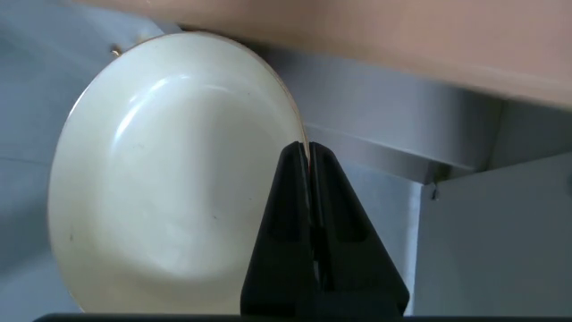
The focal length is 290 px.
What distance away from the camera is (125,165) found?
0.181 meters

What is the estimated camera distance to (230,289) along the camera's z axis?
0.162 metres

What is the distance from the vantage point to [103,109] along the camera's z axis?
0.172 m

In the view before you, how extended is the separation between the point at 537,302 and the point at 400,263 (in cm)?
66.6

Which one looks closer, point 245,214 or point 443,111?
point 245,214

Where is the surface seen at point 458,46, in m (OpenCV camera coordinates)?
(0.088, -0.057, 0.147)

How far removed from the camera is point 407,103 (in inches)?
19.06

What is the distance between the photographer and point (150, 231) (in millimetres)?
177

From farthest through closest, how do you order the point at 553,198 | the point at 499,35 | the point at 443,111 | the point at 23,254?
the point at 23,254 > the point at 443,111 > the point at 553,198 > the point at 499,35

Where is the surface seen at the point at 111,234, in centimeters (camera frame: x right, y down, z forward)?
(-10.3, 4.4, 17.3)

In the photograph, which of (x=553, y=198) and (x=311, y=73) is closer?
(x=553, y=198)

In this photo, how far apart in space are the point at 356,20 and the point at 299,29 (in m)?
0.030

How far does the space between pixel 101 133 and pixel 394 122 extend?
0.427 meters

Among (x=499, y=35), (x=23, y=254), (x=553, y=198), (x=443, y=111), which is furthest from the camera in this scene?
(x=23, y=254)

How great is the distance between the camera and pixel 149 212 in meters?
0.179

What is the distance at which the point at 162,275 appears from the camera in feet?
0.562

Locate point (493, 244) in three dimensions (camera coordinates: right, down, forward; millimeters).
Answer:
(213, 86, 296)

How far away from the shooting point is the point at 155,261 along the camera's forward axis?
17.4 centimetres

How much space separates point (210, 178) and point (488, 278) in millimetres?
304

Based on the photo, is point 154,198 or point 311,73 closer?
point 154,198

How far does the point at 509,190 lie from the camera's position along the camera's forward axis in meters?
0.284

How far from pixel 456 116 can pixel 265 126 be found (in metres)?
0.422
